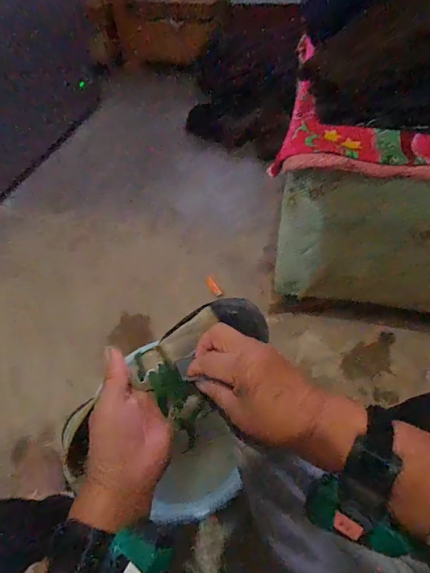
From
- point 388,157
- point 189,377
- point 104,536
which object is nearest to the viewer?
point 104,536

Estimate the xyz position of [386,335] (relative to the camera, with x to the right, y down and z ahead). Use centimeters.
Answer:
(43.7, 12.4, 87.8)

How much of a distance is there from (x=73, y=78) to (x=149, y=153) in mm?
256

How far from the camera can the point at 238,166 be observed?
3.272ft

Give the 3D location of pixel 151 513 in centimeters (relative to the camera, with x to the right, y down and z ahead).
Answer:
(-5.2, 18.6, 28.4)

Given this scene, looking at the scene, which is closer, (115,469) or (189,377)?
(115,469)

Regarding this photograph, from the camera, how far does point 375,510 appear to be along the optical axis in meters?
0.27

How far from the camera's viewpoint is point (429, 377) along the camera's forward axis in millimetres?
834

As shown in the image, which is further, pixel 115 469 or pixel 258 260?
pixel 258 260

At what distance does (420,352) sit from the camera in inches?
33.66

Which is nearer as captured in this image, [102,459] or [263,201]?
[102,459]

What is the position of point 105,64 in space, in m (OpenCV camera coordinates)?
(-0.282, -0.575, 0.894)

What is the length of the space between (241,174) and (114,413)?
2.753 feet

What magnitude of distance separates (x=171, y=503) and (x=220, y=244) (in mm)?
851

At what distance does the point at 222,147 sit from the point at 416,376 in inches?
30.96

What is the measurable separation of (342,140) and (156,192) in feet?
2.04

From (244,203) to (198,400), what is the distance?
77.6 centimetres

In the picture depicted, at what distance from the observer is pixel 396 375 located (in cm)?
83.4

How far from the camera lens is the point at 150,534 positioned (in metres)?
0.27

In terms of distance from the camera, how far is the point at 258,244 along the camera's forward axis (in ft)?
3.45

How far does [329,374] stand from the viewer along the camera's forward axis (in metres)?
0.84

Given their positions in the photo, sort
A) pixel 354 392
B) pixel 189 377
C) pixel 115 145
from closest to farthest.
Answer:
pixel 189 377 < pixel 354 392 < pixel 115 145

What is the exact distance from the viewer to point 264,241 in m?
1.04
